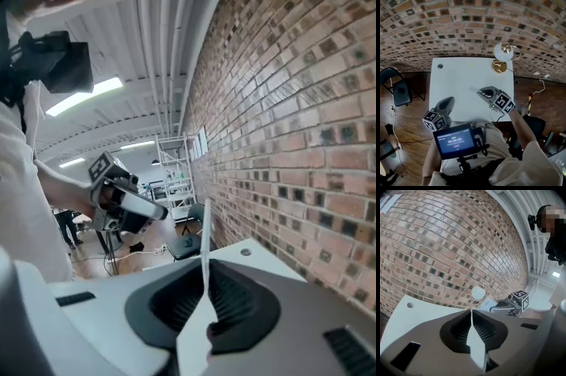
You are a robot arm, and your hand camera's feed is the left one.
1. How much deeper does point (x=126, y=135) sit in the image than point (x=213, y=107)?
The gap is 3.34 m.
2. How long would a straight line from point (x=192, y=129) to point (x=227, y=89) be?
Somewhere around 1.25 m.
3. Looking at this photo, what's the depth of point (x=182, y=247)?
Close to 1.24 m.
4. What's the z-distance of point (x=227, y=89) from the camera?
I'd say 0.65 m.
